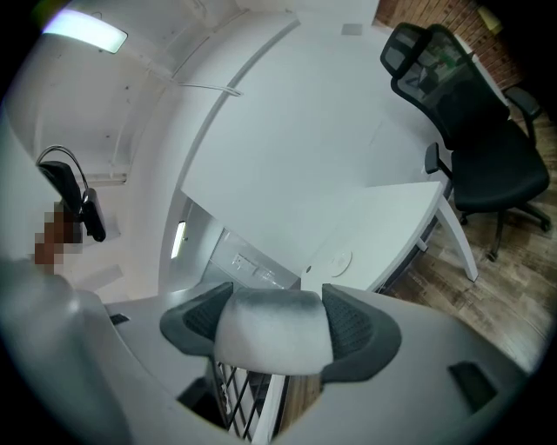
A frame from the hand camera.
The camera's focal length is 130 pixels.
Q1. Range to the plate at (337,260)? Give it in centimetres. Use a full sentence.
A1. The z-distance from the camera to the plate at (337,260) is 65.0 cm.

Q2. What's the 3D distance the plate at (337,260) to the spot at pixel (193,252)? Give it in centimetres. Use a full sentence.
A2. The direct distance between the plate at (337,260) and the spot at pixel (193,252) works out to 473.3 cm.

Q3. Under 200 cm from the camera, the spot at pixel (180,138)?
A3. yes

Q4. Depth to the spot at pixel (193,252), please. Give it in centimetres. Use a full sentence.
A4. The camera depth at the spot at pixel (193,252) is 403.1 cm.

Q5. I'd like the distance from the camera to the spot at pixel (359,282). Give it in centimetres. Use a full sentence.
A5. Seen from the camera, the spot at pixel (359,282) lies at a depth of 40.8 cm.

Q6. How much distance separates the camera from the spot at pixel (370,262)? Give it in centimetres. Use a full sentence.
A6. From the lens, the spot at pixel (370,262) is about 41.8 cm away.

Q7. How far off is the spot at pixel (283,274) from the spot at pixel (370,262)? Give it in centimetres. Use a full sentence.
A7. Measured in 3D, the distance from the spot at pixel (370,262) to the spot at pixel (283,274) is 364.6 cm.

